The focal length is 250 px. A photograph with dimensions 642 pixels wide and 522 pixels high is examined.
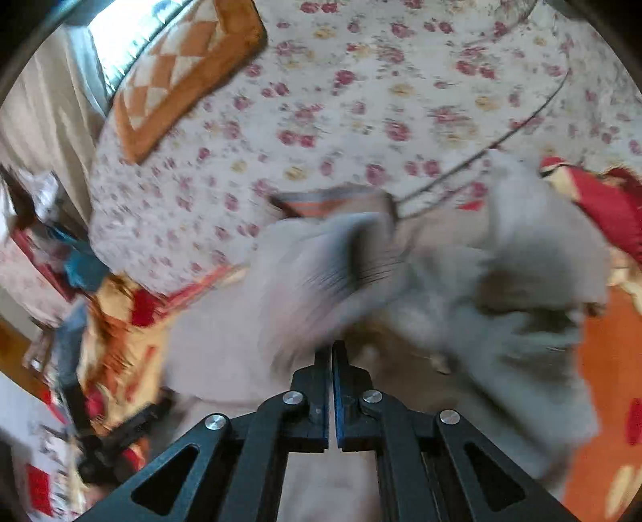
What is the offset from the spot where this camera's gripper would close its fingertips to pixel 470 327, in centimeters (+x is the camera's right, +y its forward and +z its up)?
(8.8, 0.0, 1.1)

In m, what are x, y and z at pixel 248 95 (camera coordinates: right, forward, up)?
(-0.109, 0.273, 0.277)

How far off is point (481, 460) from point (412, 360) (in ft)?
0.32

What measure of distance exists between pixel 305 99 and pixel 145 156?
1.206 feet

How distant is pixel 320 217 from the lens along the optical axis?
280 millimetres

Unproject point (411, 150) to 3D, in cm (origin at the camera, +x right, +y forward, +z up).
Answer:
(10.1, 24.0, 15.3)

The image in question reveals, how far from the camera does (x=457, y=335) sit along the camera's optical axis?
5.27 inches

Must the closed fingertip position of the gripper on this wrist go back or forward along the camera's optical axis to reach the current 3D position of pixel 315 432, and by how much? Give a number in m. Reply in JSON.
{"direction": "back", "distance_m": 0.061}

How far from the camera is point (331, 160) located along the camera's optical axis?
277mm

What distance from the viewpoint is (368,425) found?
0.07 m

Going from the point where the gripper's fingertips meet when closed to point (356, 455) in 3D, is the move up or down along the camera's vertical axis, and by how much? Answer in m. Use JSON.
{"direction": "down", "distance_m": 0.056}

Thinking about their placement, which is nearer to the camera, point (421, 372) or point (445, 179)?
point (421, 372)

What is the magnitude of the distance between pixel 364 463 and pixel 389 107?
1.088 ft

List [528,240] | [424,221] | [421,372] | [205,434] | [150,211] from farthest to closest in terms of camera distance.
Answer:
1. [150,211]
2. [424,221]
3. [421,372]
4. [528,240]
5. [205,434]

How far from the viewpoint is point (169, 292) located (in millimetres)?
516

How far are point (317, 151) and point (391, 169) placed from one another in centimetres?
9.5

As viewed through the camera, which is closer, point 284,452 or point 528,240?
point 284,452

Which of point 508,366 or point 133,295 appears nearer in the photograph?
point 508,366

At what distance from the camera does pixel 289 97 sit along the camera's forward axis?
265 mm

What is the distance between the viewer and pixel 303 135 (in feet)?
0.91

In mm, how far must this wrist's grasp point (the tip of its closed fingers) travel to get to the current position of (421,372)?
62

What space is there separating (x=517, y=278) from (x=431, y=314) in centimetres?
7.2

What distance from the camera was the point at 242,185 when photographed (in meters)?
0.33

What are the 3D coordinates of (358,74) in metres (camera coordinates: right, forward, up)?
(0.044, 0.226, 0.264)

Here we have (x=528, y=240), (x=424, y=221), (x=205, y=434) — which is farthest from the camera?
(x=424, y=221)

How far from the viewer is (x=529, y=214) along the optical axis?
9.1 cm

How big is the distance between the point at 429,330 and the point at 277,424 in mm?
120
